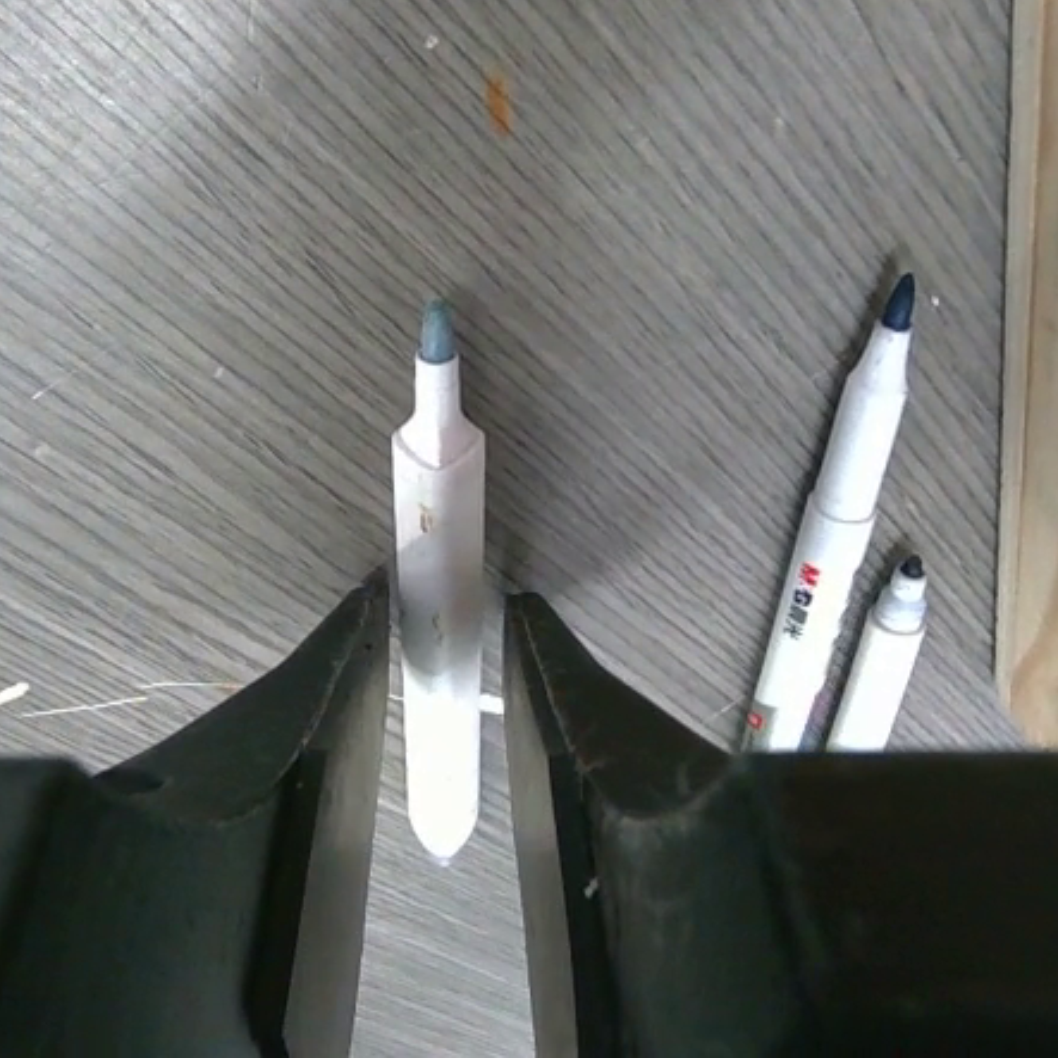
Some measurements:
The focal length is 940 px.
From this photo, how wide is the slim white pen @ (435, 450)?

Roughly 0.5 inches.

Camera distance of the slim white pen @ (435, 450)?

Roughly 4.9 inches.

